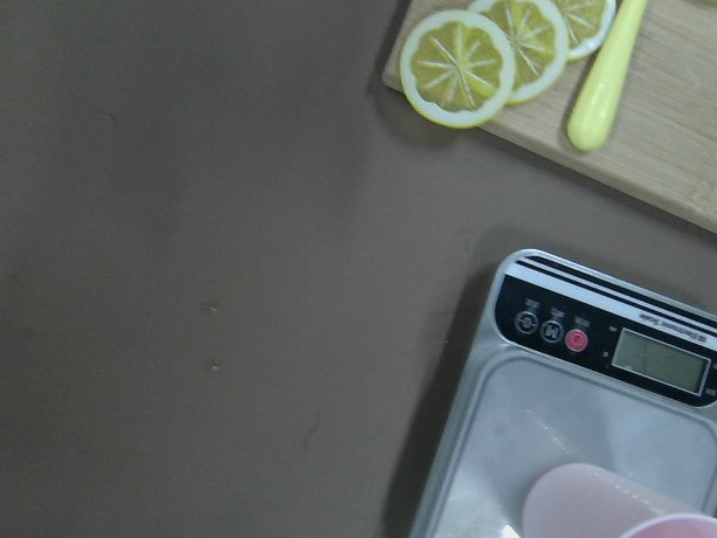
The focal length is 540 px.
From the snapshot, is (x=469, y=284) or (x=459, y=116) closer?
(x=459, y=116)

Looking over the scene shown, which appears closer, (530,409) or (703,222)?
(530,409)

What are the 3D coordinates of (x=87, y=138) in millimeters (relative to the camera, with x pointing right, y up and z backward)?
(-145, 70, -291)

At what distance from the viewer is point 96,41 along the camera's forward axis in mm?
291

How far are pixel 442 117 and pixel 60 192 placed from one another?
0.207 meters

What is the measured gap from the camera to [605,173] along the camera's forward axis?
11.78 inches

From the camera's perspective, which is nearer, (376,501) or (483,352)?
(483,352)

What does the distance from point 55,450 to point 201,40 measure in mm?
236

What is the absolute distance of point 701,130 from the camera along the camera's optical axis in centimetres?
30.1

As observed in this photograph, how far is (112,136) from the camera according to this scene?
29.2cm

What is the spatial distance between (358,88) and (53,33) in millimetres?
165

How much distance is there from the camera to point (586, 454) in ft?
0.908

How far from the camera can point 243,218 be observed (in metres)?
0.298

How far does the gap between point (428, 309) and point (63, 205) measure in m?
0.206

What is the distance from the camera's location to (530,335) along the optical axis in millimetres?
290

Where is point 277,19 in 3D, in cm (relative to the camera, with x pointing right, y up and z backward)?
(-4.4, 13.6, -29.8)

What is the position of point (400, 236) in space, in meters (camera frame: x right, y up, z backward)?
(0.024, 0.018, -0.305)

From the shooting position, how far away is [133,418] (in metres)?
0.295

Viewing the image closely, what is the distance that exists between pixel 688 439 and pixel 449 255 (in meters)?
0.156

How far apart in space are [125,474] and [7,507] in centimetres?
6.5

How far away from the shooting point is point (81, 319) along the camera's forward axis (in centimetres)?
29.2
